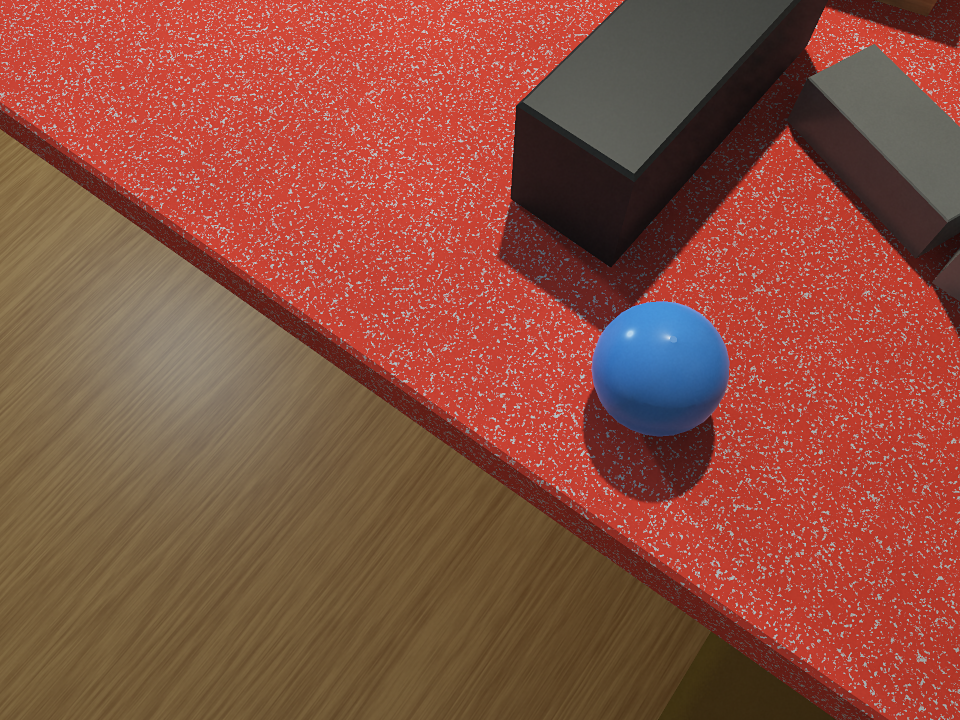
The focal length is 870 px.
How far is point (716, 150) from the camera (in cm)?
34.0
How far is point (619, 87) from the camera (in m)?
0.283
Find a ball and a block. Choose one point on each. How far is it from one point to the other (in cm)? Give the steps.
Ball: pixel (660, 368), depth ≈ 25.7 cm
Block: pixel (886, 145), depth ≈ 31.0 cm
Offset in the image plane ≈ 12.0 cm
Depth offset = 31.0 - 25.7 = 5.3 cm
Straight-line distance = √(offset in the image plane² + depth offset²) = √(12.0² + 5.3²) = 13.1 cm
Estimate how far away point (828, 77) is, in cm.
32.3
